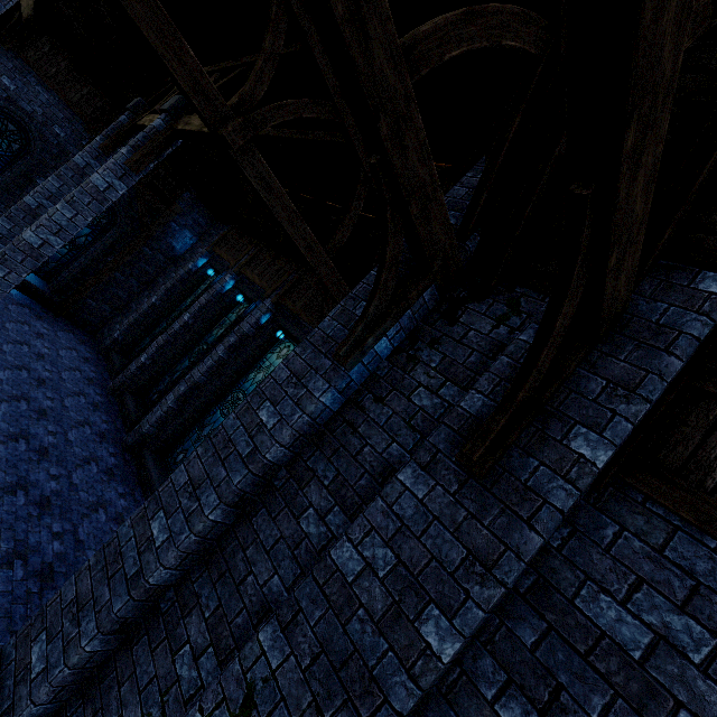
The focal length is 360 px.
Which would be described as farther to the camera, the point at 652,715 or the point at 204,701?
the point at 204,701

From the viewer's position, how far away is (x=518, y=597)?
2.29 metres

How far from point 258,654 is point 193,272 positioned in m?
14.5

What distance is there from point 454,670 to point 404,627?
1.36 feet

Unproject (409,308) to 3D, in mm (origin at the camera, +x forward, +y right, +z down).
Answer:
(3666, 521, -510)

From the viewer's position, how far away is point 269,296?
1072 cm

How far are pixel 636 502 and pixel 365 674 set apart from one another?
6.57 ft

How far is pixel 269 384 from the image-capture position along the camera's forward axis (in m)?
3.91

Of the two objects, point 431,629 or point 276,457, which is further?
point 276,457

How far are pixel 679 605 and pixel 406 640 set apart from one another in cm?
153

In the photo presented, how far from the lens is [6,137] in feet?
37.1

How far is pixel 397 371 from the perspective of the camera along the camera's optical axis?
11.9 ft

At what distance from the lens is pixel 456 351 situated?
346 centimetres

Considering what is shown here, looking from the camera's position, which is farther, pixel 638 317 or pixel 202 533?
pixel 202 533

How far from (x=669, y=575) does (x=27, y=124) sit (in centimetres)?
1717

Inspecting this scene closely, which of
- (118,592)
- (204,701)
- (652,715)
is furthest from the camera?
(118,592)

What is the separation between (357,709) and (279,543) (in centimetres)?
135

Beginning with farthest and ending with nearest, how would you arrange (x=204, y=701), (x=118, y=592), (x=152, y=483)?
(x=152, y=483) → (x=118, y=592) → (x=204, y=701)

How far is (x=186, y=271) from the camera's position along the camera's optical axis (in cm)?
1434

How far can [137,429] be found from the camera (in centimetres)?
1002

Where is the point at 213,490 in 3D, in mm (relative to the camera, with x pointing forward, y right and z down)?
(3457, -1399, 1269)

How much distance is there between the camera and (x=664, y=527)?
2168 mm

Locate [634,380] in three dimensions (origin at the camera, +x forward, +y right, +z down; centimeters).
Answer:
(240, 185, 15)
